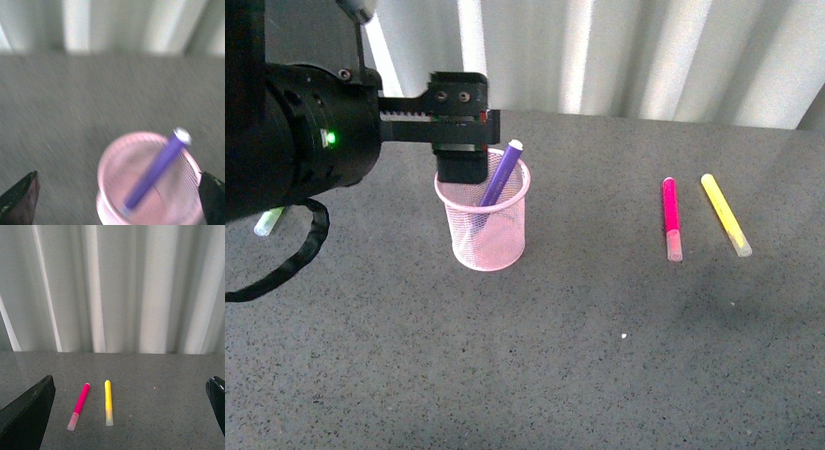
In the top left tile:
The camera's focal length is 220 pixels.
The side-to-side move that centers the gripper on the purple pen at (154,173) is 42 mm to the right.
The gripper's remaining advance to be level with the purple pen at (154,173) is 75 mm.
